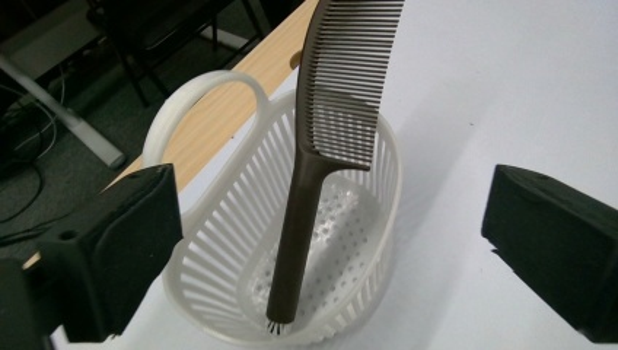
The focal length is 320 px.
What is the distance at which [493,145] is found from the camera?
0.255 meters

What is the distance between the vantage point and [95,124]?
1.364 metres

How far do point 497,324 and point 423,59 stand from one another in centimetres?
25.0

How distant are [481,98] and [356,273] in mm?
196

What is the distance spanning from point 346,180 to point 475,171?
10.1cm

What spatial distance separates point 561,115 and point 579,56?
0.266ft

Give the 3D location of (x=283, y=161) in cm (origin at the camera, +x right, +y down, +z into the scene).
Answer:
(-1.6, -0.9, 20.8)

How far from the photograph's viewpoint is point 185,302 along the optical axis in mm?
144

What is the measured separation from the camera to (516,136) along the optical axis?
25.5 cm

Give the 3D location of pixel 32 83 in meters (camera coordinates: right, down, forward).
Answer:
(-1.037, -0.342, 1.181)

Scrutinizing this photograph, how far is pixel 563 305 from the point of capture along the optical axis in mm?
69

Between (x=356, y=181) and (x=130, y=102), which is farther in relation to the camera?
(x=130, y=102)

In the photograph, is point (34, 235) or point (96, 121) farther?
point (96, 121)

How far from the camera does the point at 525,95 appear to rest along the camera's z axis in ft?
0.907

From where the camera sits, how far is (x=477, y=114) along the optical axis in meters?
0.274

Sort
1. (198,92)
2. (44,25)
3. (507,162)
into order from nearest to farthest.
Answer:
(198,92) → (507,162) → (44,25)

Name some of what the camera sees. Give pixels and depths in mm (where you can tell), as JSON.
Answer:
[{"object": "dark brown comb", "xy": [343, 88]}, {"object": "white slotted basket", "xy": [210, 255], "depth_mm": 176}]

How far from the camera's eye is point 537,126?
10.13 inches
